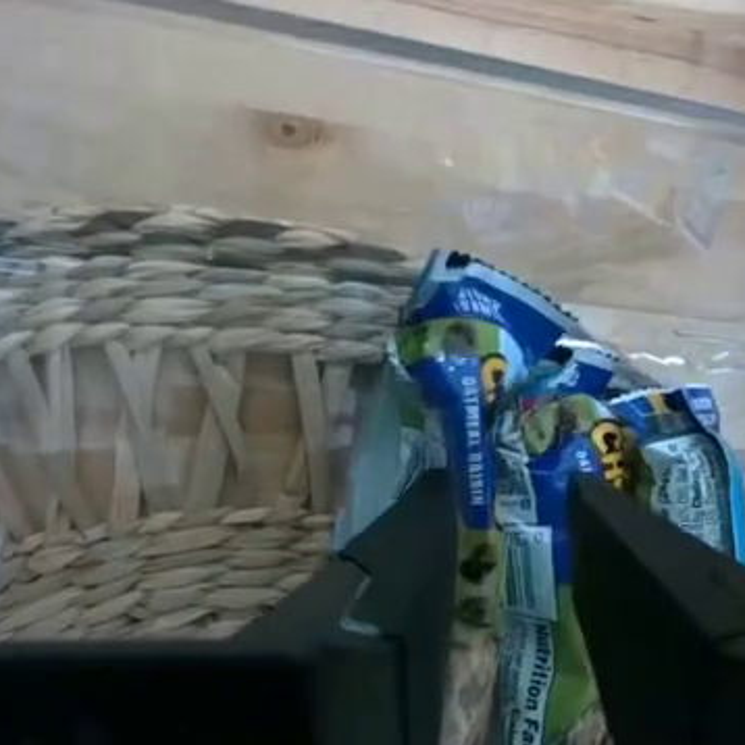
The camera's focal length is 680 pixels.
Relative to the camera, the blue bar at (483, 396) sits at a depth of 120 mm.
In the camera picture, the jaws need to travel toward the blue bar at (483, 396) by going up.
